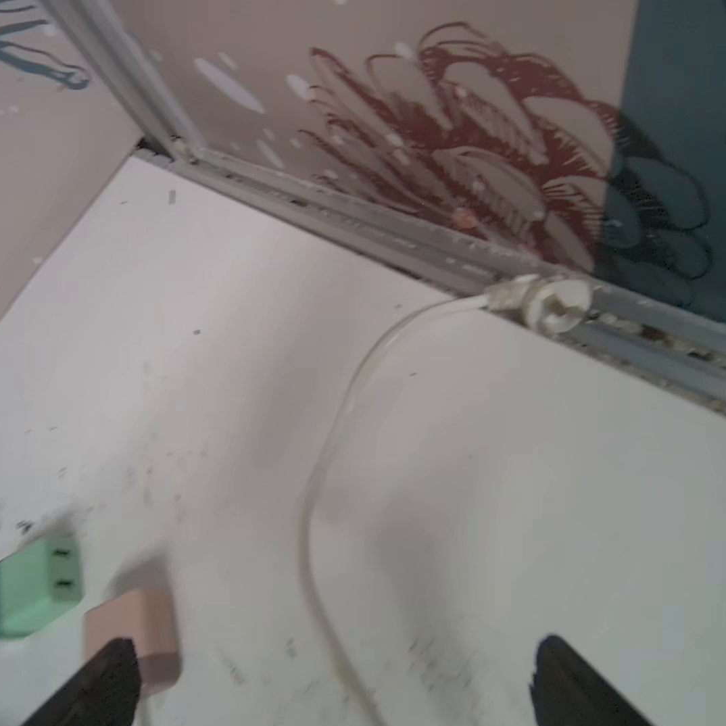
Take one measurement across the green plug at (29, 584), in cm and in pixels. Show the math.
True size ≈ 4.3 cm
Endpoints: (12, 554), (50, 621)
Size in the image = √((50 − 12)² + (621 − 554)²) = 77 px
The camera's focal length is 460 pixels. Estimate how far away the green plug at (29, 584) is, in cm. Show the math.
Depth = focal length × true size / size in the image = 460 × 4.3 / 77 = 25.7 cm
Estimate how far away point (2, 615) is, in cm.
25.7
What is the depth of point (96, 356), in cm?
34.9
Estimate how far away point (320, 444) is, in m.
0.26
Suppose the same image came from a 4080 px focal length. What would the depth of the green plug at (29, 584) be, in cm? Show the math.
Depth = focal length × true size / size in the image = 4080 × 4.3 / 77 = 227.8 cm
